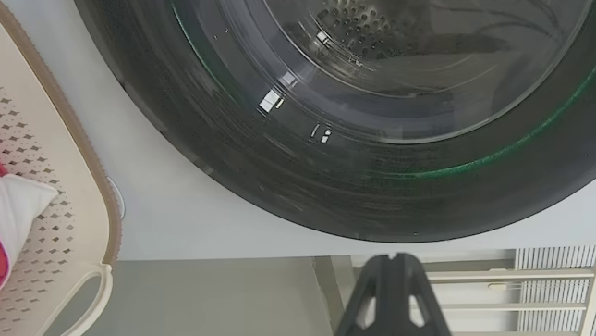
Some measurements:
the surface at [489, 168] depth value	16.5 inches
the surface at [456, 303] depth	74.6 inches
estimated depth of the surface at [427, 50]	17.3 inches
